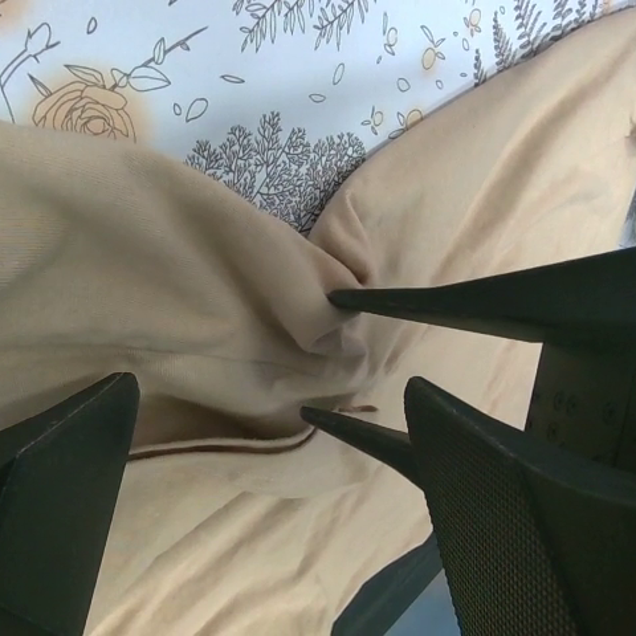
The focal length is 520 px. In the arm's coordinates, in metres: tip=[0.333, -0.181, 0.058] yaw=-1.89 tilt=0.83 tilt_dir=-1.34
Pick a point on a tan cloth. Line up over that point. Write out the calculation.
Tan cloth: at (36, 264)
Where the gripper would land: (215, 353)
Error right in the image ~ -0.046 m
Error up in the image ~ 0.041 m
Image right, in the arm's axes = (cos(yaw), sin(yaw)) = (cos(-1.89), sin(-1.89)) = (-0.314, -0.949)
Image up, in the arm's axes = (-sin(yaw), cos(yaw)) = (0.949, -0.314)
Move = error right * image right + error up * image up = -0.046 * (-0.314, -0.949) + 0.041 * (0.949, -0.314) = (0.053, 0.031) m
Goal = tip + move = (0.333, -0.181) + (0.053, 0.031) = (0.386, -0.150) m
Length of the move = sqrt(0.053**2 + 0.031**2) = 0.061 m
Lined up before the move (within 0.02 m)? 0.061 >= 0.02, so no
